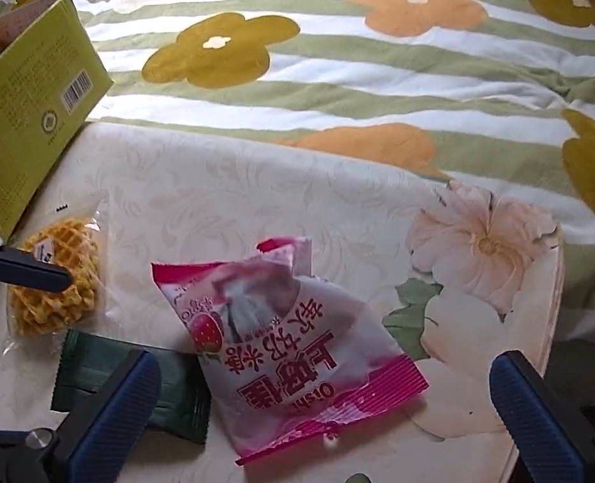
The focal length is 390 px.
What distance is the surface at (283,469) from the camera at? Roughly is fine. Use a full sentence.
The camera is separated from the surface at (283,469) by 17 centimeters.
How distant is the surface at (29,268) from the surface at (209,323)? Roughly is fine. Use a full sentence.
Taking depth into account, the surface at (209,323) and the surface at (29,268) are 11 centimeters apart.
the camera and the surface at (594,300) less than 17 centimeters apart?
no
